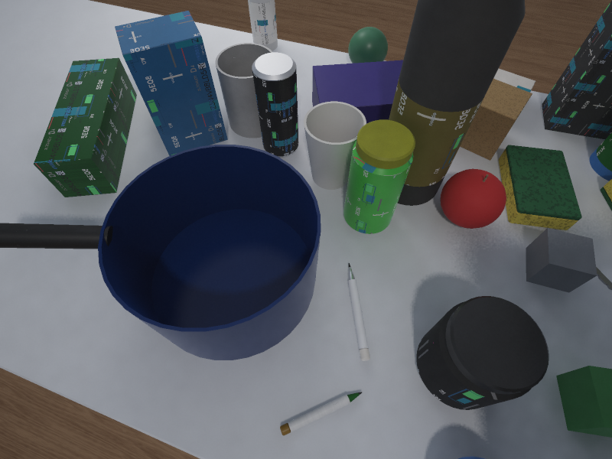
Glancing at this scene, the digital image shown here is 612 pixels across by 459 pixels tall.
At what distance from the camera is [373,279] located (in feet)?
1.38

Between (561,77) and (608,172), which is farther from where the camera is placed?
(561,77)

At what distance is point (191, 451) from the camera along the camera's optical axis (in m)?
0.33

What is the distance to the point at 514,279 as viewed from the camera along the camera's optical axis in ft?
1.38

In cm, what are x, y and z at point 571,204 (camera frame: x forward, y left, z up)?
(44.2, -32.8, 3.1)

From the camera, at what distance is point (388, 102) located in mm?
489

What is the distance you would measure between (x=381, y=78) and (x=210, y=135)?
0.26 meters

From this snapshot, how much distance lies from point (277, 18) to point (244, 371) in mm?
2252

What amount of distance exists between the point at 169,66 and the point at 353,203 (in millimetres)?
270

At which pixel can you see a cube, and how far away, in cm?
(560, 260), 38.2 cm

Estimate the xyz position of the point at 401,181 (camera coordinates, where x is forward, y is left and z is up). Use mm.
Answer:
(372, -99, 50)

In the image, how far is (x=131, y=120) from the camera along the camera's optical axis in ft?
1.86

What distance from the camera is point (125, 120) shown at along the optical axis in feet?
1.79

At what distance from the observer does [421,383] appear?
361 millimetres

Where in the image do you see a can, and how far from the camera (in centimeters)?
[277, 102], 44.0 centimeters

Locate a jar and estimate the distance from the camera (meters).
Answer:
(377, 174), 0.355 meters

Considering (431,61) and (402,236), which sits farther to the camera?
(402,236)

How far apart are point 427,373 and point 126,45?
469 mm

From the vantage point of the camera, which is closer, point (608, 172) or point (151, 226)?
point (151, 226)

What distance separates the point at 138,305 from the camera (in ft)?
1.12
